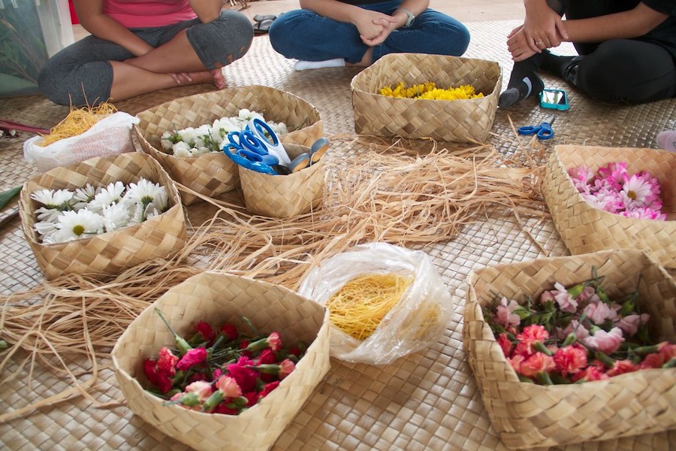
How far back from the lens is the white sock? Roughly 2.44 metres
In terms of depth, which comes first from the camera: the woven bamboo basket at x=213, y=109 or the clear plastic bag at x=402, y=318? The clear plastic bag
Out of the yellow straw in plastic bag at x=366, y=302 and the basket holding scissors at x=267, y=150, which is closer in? The yellow straw in plastic bag
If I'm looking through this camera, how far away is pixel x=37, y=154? Roughly 1.72 metres
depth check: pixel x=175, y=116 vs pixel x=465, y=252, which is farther Pixel x=175, y=116
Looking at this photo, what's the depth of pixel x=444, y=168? Roughly 1.79 metres
